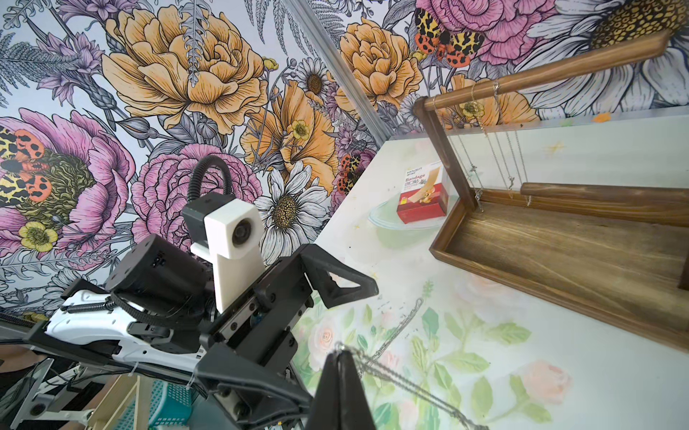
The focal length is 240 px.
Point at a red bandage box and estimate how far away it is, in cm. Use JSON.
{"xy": [422, 203], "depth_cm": 54.1}
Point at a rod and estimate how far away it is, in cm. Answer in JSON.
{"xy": [618, 52], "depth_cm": 20.6}
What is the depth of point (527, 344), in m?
0.331
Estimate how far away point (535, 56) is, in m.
0.451
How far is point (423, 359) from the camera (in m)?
0.404
